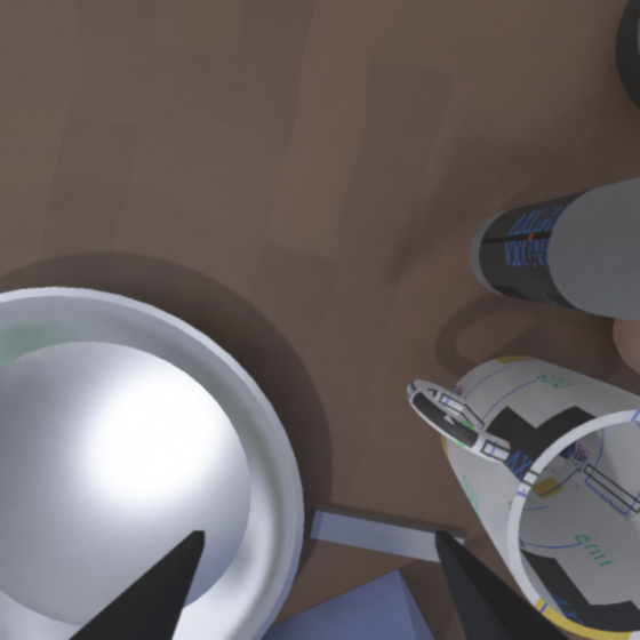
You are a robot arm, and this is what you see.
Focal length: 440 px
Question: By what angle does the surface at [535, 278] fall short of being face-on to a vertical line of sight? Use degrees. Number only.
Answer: 90

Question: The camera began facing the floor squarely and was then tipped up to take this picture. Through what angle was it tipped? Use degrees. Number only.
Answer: 8

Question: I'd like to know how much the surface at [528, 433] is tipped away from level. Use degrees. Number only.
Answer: 89

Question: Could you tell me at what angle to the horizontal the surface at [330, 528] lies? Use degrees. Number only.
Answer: 0

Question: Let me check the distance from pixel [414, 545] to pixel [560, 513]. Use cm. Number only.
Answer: 8.7

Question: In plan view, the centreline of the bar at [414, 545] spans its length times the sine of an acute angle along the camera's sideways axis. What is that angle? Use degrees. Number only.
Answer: 76

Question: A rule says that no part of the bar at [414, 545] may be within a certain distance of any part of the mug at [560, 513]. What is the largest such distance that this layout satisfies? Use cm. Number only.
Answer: 3.2

